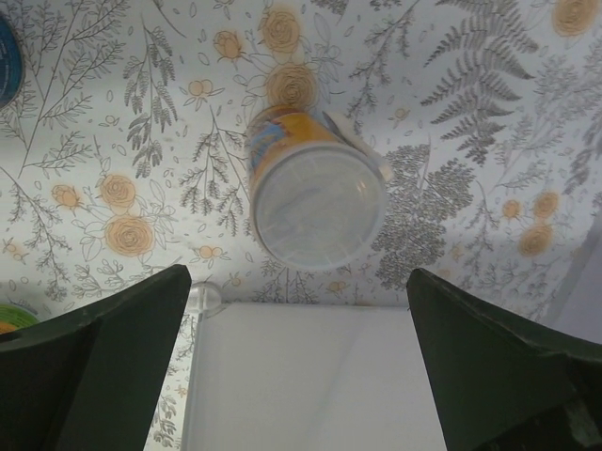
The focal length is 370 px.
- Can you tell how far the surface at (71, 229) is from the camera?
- 11.8 inches
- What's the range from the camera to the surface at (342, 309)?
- 14.7 inches
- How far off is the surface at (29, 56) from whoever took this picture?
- 9.6 inches
